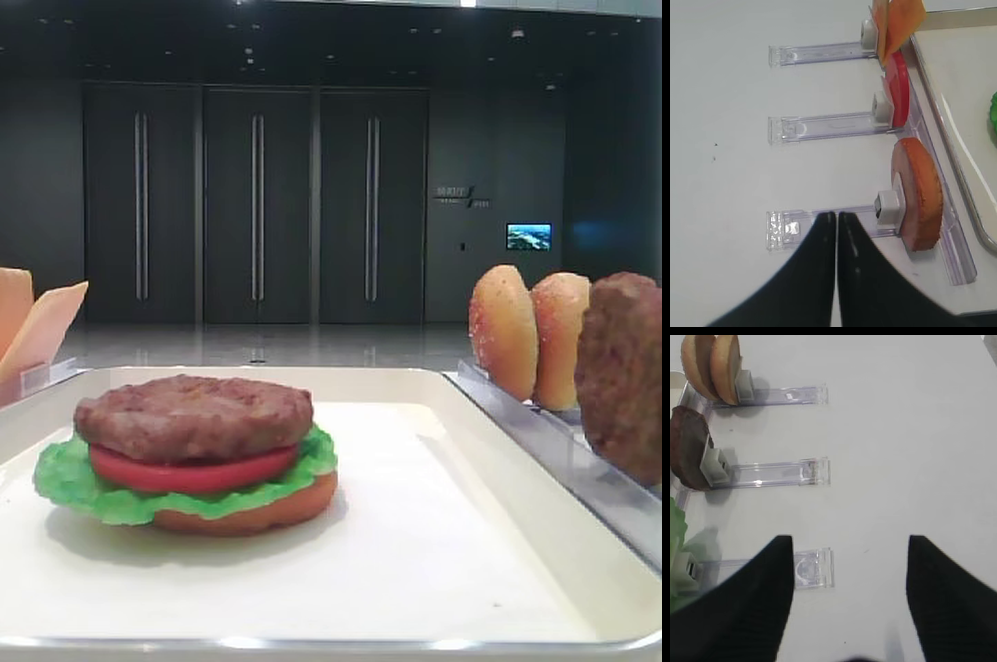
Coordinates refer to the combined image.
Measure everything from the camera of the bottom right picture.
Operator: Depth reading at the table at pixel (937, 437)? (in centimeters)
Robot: 44 centimeters
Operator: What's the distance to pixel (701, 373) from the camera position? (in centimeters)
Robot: 42 centimeters
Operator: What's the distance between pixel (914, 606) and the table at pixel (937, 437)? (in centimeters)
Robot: 37 centimeters
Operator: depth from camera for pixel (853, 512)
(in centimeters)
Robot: 38 centimeters
